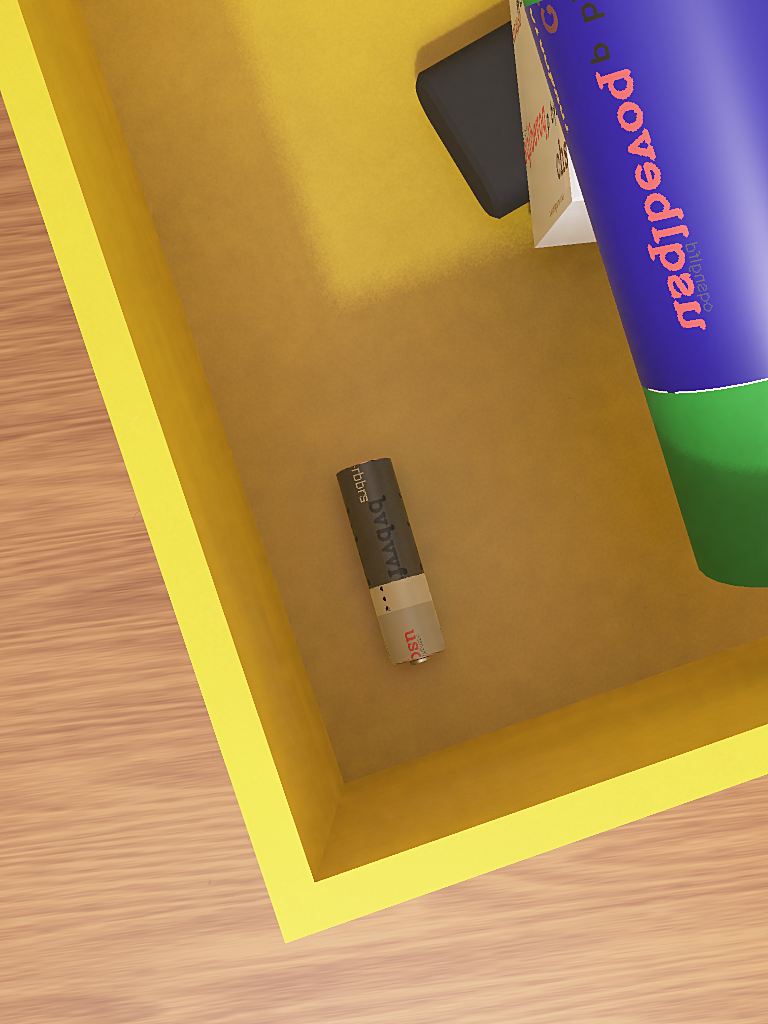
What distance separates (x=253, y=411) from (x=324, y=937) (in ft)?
0.439

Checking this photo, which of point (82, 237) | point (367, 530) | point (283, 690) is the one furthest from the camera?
point (367, 530)

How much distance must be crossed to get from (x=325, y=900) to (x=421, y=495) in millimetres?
184

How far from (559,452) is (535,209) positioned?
63 mm

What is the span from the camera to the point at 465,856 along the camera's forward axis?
235 mm

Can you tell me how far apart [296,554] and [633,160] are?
0.158m

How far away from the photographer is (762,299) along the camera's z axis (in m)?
0.282

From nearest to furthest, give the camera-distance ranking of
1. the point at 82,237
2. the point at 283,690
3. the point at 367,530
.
the point at 82,237 < the point at 283,690 < the point at 367,530

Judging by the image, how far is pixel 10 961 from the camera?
0.401 m

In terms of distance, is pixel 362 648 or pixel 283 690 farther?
pixel 362 648

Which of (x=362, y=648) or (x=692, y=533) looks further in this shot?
(x=362, y=648)

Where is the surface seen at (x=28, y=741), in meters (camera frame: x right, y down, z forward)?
(-0.090, 0.058, 0.406)

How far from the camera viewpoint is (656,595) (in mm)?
405

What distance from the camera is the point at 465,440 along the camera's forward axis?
1.340 feet

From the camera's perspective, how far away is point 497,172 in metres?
0.394

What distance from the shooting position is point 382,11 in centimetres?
41.8

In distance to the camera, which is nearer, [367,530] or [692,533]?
[692,533]

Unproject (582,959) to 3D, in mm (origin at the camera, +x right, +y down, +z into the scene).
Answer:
(50, 112, 401)

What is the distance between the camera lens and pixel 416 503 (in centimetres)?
40.7

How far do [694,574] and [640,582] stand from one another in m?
0.014

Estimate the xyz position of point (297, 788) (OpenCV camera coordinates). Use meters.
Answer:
(-0.014, 0.045, 0.261)

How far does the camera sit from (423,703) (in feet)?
1.323

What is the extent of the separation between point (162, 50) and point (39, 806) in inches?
7.75
